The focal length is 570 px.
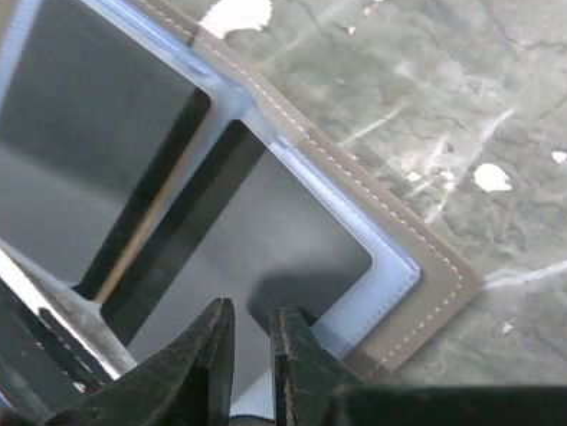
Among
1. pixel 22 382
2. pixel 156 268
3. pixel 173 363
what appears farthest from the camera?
pixel 22 382

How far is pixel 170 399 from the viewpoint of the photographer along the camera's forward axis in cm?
8.1

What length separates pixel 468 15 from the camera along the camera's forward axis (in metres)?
0.133

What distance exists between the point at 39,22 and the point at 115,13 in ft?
0.106

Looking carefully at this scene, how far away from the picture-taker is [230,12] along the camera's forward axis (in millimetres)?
158

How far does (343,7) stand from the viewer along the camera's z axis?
5.69 inches

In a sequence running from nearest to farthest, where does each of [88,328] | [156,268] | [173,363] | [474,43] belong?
1. [173,363]
2. [474,43]
3. [156,268]
4. [88,328]

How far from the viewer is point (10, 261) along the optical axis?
0.713ft

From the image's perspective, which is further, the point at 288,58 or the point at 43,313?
the point at 43,313

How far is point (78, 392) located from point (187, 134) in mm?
119

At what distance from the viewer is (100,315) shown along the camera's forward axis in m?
0.195

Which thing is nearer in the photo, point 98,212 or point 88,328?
point 98,212

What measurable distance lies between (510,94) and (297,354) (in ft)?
0.258

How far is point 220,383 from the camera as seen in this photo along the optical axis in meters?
0.122

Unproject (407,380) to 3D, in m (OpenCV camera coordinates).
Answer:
(0.035, 0.047, 0.156)

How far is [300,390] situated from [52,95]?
0.140 m

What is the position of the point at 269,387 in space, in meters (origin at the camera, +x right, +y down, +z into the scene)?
(-0.004, 0.053, 0.170)

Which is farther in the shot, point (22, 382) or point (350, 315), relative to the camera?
point (22, 382)

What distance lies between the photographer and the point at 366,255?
0.151 meters

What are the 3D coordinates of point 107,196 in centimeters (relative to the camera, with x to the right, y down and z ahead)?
(-5.5, -0.5, 17.7)

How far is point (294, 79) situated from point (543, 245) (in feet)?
0.248

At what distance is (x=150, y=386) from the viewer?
88 millimetres
